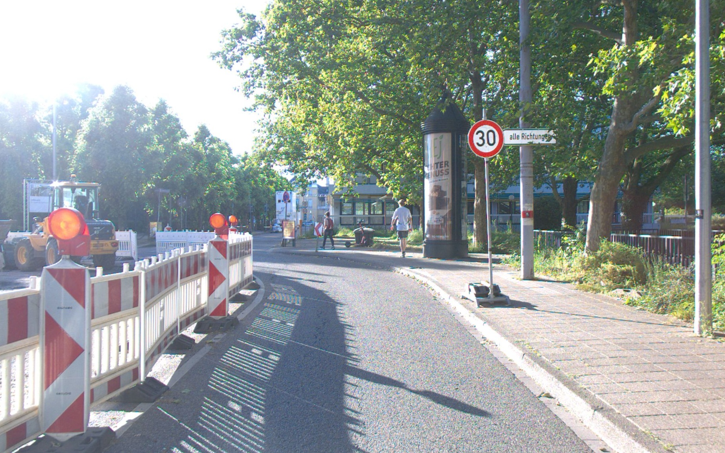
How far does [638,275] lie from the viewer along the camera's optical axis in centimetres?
1191

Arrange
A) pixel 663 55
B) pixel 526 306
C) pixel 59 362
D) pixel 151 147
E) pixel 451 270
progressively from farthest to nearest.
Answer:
pixel 151 147 → pixel 451 270 → pixel 526 306 → pixel 663 55 → pixel 59 362

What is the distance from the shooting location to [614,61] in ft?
32.2

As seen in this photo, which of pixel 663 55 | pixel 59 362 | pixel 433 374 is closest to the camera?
pixel 59 362

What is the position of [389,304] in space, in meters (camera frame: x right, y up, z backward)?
(0.47, -1.30, -11.25)

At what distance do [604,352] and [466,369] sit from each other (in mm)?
1414

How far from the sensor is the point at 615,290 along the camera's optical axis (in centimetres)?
1132

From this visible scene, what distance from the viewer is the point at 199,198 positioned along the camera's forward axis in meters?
53.3

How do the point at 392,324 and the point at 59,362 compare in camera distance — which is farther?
the point at 392,324

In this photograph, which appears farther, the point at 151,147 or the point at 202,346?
the point at 151,147

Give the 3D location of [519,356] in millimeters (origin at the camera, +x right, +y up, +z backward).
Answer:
(1739, -1371, -7111)

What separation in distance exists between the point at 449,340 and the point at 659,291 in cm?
355

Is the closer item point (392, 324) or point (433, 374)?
point (433, 374)

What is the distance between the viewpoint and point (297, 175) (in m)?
49.5

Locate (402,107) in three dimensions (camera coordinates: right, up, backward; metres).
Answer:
(1.71, 4.80, -27.23)

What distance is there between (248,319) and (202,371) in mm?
3008

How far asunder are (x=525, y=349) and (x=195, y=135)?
56.8 m

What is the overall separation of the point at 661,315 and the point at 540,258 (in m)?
7.19

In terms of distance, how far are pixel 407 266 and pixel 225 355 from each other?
1127 centimetres

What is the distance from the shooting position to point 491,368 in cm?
663

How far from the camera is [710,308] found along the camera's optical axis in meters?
7.46

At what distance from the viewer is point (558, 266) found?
1593 centimetres

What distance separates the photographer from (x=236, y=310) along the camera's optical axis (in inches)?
417
